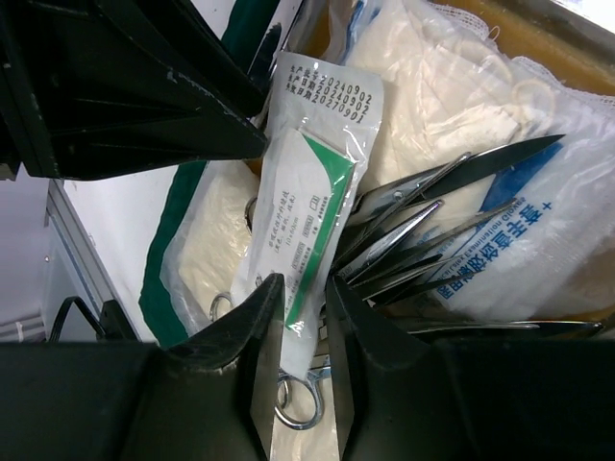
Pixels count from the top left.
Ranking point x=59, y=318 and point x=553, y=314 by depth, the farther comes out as point x=59, y=318.
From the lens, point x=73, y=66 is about 11.4 centimetres away.
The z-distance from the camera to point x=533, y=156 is 10.4 centimetres.
